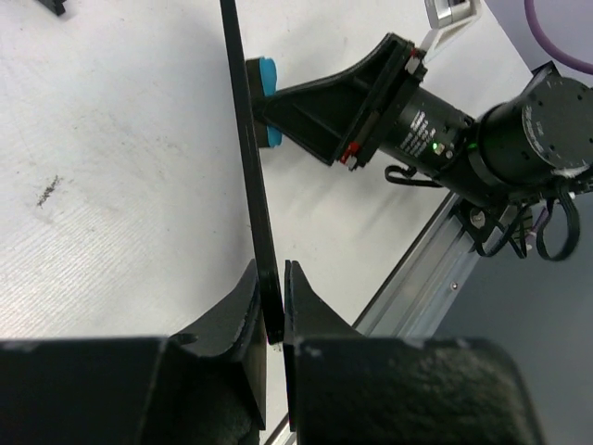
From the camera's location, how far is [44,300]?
10.78 inches

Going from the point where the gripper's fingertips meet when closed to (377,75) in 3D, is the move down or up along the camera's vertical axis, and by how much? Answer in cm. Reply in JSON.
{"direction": "up", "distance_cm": 12.2}

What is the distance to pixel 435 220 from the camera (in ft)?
1.551

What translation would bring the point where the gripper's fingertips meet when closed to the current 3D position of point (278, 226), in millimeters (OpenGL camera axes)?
(-11, 17, -222)

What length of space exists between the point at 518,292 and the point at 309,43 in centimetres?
44.7

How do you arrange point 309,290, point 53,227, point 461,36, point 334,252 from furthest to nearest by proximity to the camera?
point 461,36
point 334,252
point 53,227
point 309,290

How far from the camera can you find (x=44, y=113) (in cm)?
29.5

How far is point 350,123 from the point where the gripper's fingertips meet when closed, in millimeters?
157

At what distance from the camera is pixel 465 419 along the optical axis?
0.030m

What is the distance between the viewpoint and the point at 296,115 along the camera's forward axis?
0.925 feet

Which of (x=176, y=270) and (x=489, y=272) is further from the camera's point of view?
(x=489, y=272)

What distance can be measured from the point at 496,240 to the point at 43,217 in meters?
0.541

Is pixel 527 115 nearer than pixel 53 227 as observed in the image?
Yes

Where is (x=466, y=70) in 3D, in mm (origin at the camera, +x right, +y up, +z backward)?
(263, 238, -552)

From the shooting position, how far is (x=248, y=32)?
0.394m

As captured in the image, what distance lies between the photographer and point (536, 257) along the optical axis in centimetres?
55.7

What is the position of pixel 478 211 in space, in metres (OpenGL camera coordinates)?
(0.250, 0.020, -0.493)

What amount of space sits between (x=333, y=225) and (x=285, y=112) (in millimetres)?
154

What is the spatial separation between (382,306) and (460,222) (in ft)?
0.577

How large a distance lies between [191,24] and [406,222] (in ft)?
1.065

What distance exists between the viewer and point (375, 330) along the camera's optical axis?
1.326 feet

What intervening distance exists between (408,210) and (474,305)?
160 millimetres

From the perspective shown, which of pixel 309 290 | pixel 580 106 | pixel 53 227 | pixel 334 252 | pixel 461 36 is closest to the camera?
pixel 309 290

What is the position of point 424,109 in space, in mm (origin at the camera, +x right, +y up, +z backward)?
(95, 85, -264)

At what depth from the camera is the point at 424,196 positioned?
1.545 ft

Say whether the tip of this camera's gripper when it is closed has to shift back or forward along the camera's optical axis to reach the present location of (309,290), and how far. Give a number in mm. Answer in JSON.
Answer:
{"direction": "back", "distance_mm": 44}

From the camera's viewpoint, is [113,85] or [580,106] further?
[113,85]
